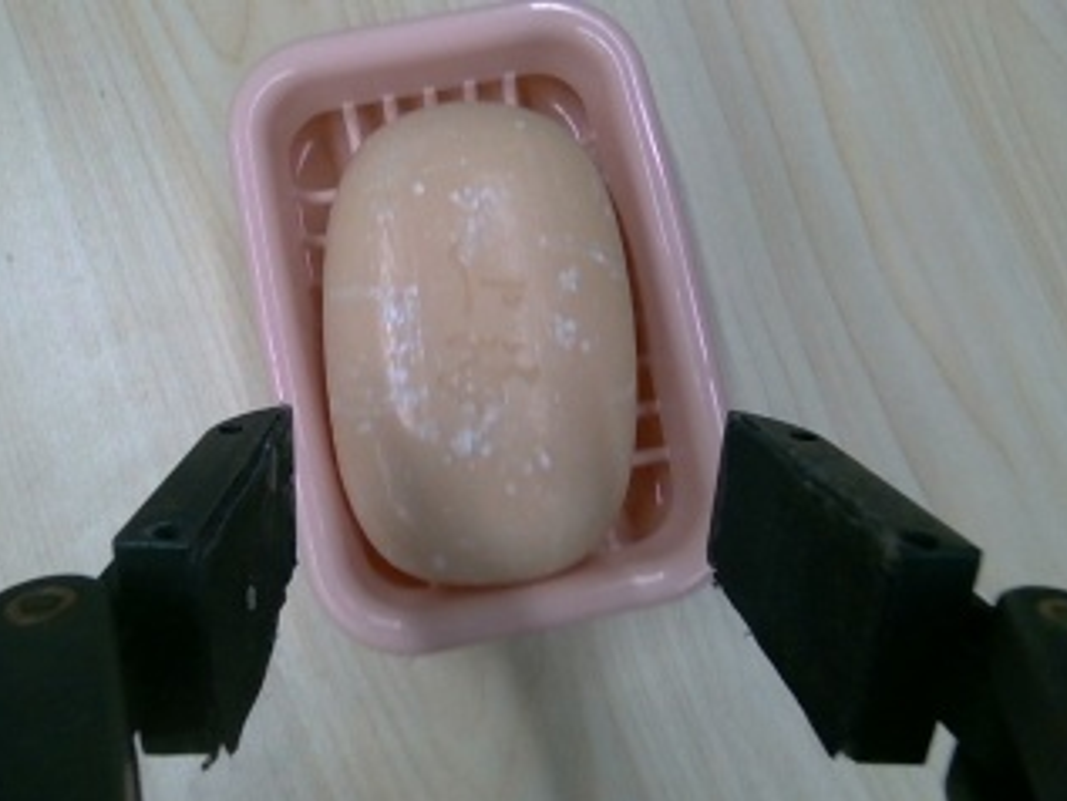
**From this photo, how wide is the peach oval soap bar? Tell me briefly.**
Just about 5.7 cm.

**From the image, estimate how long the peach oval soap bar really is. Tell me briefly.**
Looks like 8.8 cm.

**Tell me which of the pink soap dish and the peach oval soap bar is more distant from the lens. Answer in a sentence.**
The pink soap dish lies farther out.

